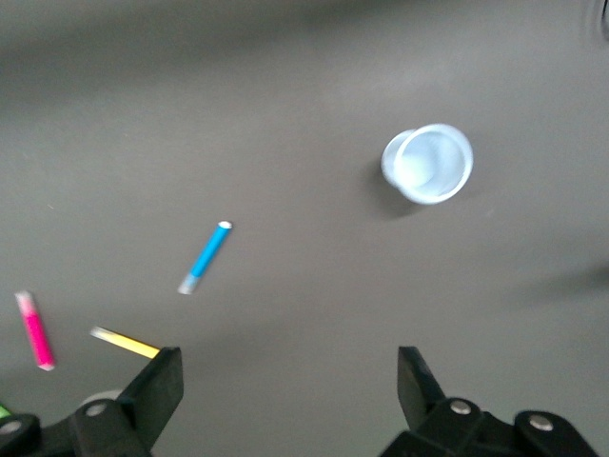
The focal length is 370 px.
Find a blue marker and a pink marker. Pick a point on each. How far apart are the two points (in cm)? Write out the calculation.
Blue marker: pixel (188, 283), depth: about 57.9 cm
Pink marker: pixel (32, 323), depth: about 59.6 cm
Gap in the image plane: about 27.1 cm
Depth gap = 59.6 - 57.9 = 1.7 cm
Distance = sqrt(gap in the image plane^2 + depth gap^2) = sqrt(27.1^2 + 1.7^2) = 27.2 cm
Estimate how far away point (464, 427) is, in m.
0.096
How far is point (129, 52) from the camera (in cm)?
51.3
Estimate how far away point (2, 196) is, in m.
0.561
